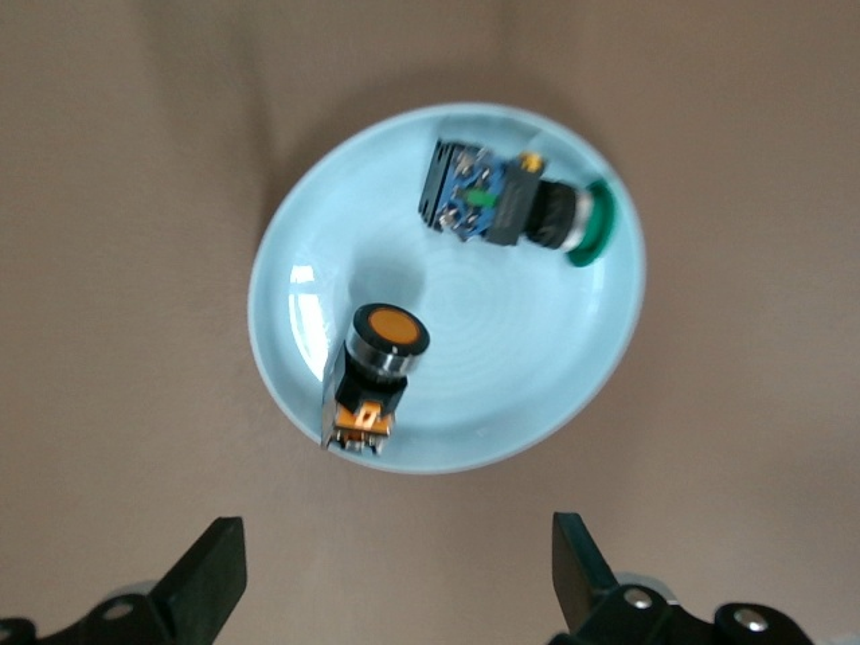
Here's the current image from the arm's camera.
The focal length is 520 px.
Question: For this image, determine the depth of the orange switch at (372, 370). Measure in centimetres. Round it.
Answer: 22 centimetres

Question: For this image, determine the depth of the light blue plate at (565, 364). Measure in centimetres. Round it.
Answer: 29 centimetres

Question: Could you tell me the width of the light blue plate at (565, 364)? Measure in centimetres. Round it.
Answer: 18 centimetres

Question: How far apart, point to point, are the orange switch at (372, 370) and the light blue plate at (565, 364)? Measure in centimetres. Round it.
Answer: 12 centimetres

